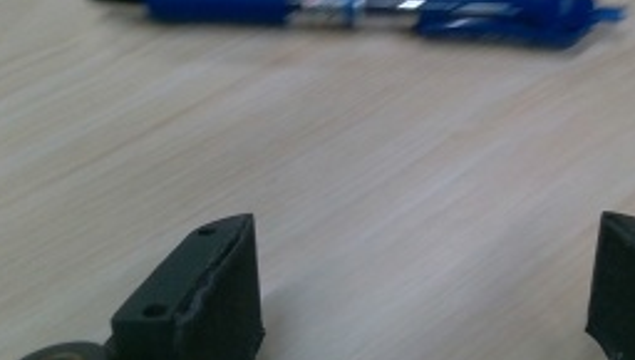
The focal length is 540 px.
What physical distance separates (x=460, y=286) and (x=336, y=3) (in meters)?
0.085

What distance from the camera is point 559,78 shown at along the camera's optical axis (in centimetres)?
14.9

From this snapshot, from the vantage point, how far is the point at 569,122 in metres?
0.140

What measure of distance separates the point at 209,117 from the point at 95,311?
0.055 m

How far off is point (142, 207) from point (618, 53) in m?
0.139

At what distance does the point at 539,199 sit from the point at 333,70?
2.59 inches

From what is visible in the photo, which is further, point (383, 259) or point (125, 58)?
point (125, 58)

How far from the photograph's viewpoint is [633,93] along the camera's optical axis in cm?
14.5

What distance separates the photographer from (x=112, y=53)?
15.8 cm

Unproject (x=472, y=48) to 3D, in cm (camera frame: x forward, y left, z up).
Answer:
(15.5, -4.5, 3.8)

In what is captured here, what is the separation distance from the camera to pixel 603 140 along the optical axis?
13.7cm

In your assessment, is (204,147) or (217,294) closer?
(217,294)

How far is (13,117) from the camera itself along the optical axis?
0.148 metres

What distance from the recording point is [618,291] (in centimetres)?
8.3

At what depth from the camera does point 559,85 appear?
0.147 metres

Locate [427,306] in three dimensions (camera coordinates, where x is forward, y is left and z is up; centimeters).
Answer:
(11.6, -2.5, -2.8)

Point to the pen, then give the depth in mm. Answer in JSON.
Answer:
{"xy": [358, 8], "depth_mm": 153}

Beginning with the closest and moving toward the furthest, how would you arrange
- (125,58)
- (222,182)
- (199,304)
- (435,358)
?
(199,304), (435,358), (222,182), (125,58)
